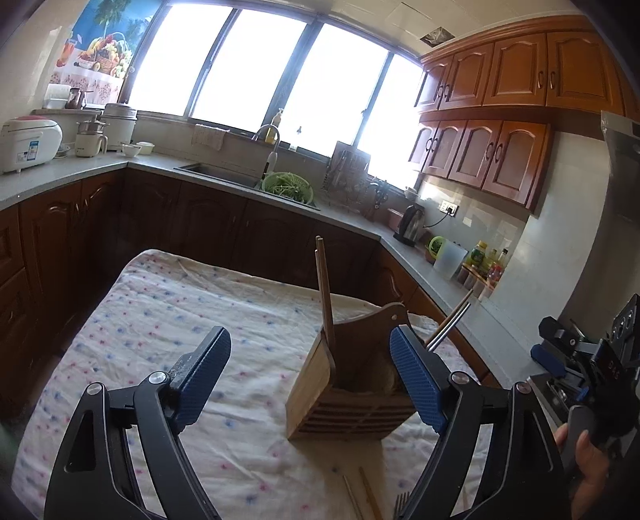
- What is the direct line distance between the spot at <471, 179> and the spot at <354, 95>? Answer in cm.
- 115.4 cm
- What is the direct line distance between the spot at <164, 216> and the spot at <320, 314>? Answer in cm.
- 103.4 cm
- What is the direct line distance between the spot at <194, 121> and the spot at <363, 302>? Answer in cm.
- 179.5 cm
- Find the depth of the spot at <320, 314>. Answer in cm.
- 50.5 cm
